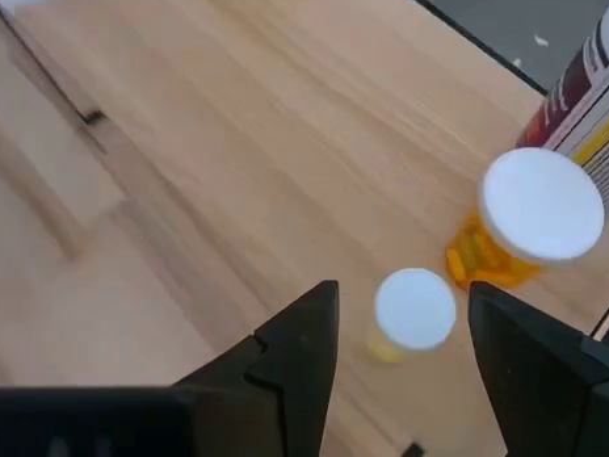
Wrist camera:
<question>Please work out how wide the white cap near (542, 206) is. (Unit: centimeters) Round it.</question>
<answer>I'd put it at 4 centimeters.</answer>
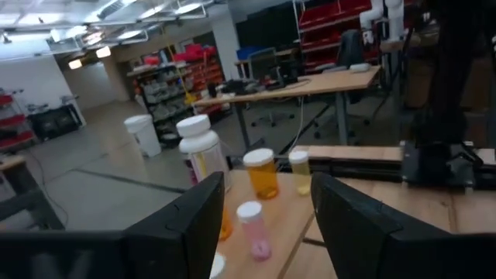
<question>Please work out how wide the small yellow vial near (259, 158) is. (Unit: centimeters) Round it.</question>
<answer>I'd put it at 4 centimeters.</answer>
